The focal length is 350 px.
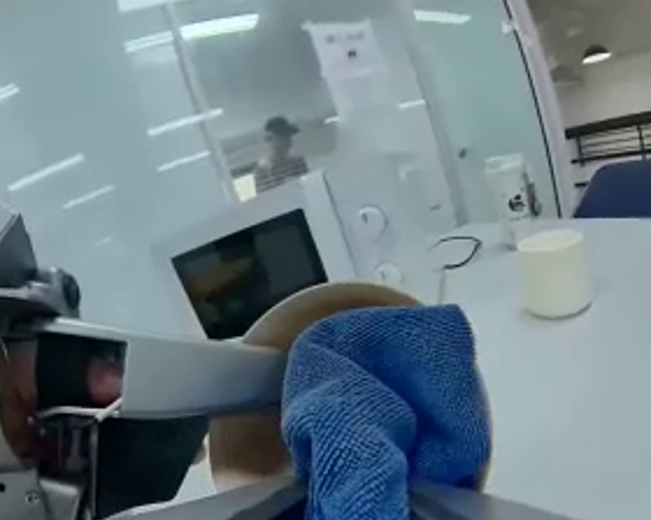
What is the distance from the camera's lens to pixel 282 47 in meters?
1.33

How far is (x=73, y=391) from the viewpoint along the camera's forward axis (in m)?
0.11

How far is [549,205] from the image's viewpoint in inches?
77.59

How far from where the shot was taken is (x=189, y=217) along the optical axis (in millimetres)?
1228

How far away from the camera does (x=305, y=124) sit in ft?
4.52

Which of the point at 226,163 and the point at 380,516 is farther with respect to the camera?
the point at 226,163

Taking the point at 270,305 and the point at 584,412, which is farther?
the point at 270,305

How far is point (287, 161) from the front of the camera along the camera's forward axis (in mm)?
1359

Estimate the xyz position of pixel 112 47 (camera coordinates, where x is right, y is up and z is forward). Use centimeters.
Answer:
(-76.8, 78.0, 109.8)

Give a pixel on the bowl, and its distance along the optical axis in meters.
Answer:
[273, 333], 0.157 meters

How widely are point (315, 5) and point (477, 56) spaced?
95.5 cm

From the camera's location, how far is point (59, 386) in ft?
0.36

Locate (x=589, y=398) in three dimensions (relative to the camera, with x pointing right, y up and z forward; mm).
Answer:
(224, -113, 237)

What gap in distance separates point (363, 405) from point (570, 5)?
4.96 m

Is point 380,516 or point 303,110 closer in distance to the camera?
point 380,516

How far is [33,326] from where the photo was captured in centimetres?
10.4

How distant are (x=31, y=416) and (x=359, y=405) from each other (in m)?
0.12

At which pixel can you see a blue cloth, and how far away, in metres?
[375, 493], 0.069 metres

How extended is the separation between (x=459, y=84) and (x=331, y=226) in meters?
1.68
